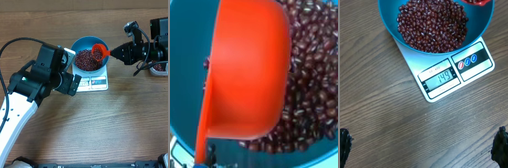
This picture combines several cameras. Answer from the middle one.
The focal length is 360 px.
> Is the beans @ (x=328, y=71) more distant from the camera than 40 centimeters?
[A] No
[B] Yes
[A] No
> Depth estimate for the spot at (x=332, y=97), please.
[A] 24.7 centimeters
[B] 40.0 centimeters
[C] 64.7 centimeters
[A] 24.7 centimeters
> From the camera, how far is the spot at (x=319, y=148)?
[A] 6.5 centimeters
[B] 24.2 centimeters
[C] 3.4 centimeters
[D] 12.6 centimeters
[B] 24.2 centimeters
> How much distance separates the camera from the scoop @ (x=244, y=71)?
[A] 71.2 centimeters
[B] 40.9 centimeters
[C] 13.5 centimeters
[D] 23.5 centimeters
[C] 13.5 centimeters
